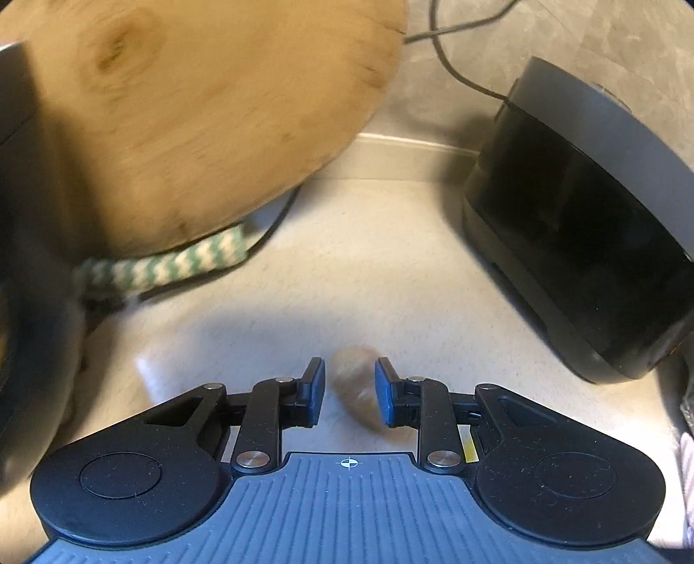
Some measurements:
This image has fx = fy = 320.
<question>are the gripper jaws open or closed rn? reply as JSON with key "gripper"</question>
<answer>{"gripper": "open"}</answer>
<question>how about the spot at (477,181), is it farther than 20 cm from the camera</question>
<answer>yes</answer>
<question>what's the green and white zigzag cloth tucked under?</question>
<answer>It's under the bottom edge of the round wooden board.</answer>
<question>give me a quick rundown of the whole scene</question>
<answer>A light countertop with a tiled wall behind it, seen from above a gripper with blue fingertips. A big round wooden board leans at the back left, with dark appliances on the left and right sides. A small brownish, rounded item sits on the counter just past the fingertips.</answer>
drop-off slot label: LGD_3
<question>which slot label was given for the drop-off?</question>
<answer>The drop-off slot label is LGD_3.</answer>
